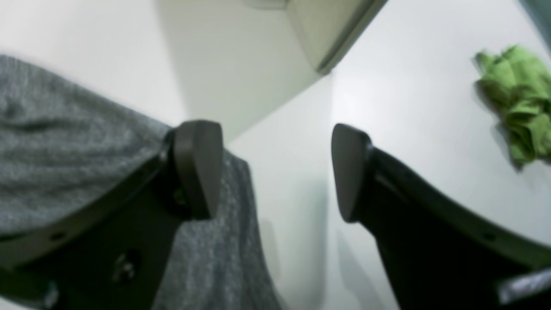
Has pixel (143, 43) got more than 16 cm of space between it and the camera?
yes
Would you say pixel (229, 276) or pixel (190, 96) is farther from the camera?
pixel (190, 96)
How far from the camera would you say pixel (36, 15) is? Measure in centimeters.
19.5 cm
